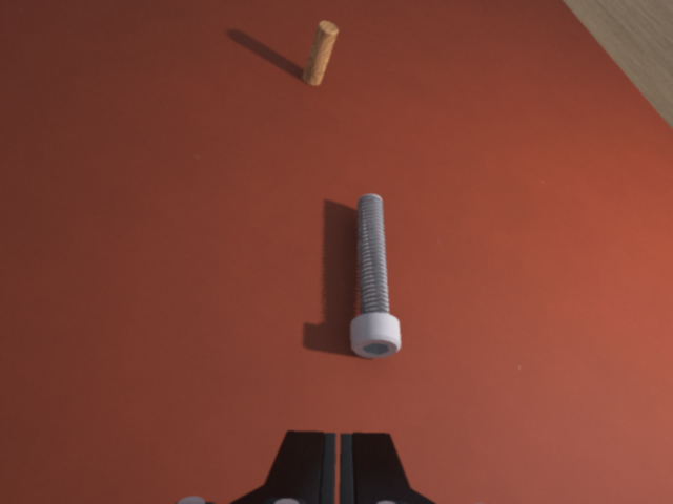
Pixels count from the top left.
In this image, which is closer: the bolt @ [373, 286] or pixel [373, 171]?
Answer: the bolt @ [373, 286]
the cylinder @ [320, 53] vs pixel [45, 161], which is further away
Answer: the cylinder @ [320, 53]
what is distance of pixel [84, 128] to the camera
Use millimeters.
Answer: 343 millimetres
Which lies at the greater depth: pixel [358, 46] or pixel [454, 420]?
Answer: pixel [358, 46]
What's the spatial distance between the bolt @ [373, 286] and the cylinder @ [320, 53]? Use millimeters.
Answer: 240 millimetres
Is pixel [137, 476] in excess of 100 millimetres from the lens?
Answer: yes
Along the viewing direction, how far away is pixel [661, 309]? Use millimeters.
Answer: 433 millimetres
